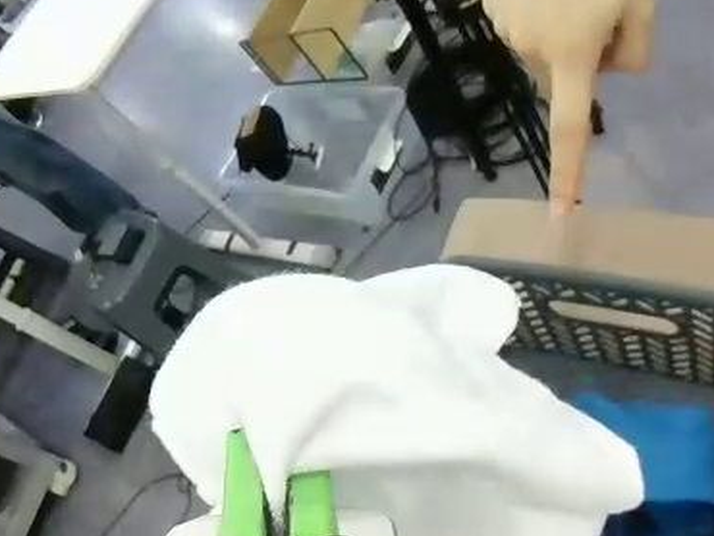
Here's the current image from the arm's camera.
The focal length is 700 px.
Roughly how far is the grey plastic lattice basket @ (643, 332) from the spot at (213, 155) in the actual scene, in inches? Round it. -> 90 inches
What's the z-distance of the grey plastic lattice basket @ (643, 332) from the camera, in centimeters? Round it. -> 41 centimeters
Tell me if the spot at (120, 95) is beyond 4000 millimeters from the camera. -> No
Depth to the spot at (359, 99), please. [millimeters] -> 1996 millimeters
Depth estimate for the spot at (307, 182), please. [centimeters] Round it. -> 207 centimeters
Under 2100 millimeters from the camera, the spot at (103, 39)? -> Yes
